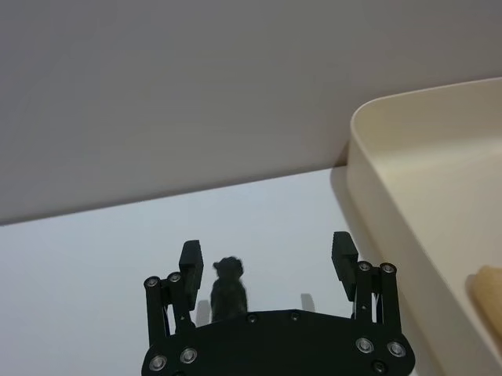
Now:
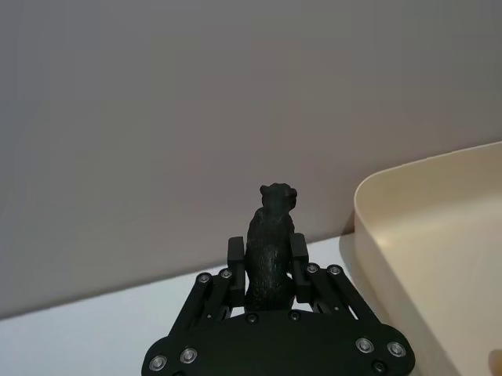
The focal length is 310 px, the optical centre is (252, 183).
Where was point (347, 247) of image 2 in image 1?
[338, 182]
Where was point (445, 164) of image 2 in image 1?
[447, 96]
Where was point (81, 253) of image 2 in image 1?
[61, 163]
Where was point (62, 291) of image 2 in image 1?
[41, 204]
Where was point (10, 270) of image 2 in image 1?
out of view
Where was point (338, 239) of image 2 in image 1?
[329, 171]
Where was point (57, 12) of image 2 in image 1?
out of view
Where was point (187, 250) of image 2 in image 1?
[173, 169]
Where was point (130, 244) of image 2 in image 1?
[113, 157]
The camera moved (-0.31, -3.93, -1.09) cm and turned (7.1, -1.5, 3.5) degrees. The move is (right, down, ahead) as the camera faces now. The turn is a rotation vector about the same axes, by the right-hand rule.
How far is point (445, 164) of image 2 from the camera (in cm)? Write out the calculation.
Match in image 1: (447, 96)
Lens distortion: small
Corrected for the turn = (447, 96) rotated by (-7.1, 1.5, -3.5) degrees = (448, 123)
Parallax in y = 123 − 164 = -41 px
Pixels from centre = 123 − 183 = -60 px
Depth = (focal length × move down − pixels from centre × move ahead) ÷ parallax = (310 × (-3.93) − (-60) × (-1.09)) ÷ (-41) = (-1218.3 − 65.4) ÷ (-41) = -1283.7 ÷ (-41) = 31.3 cm
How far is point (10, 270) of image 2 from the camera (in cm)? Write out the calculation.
Match in image 1: out of view, so can't triangulate
Depth by eye ≈ 28.0 cm
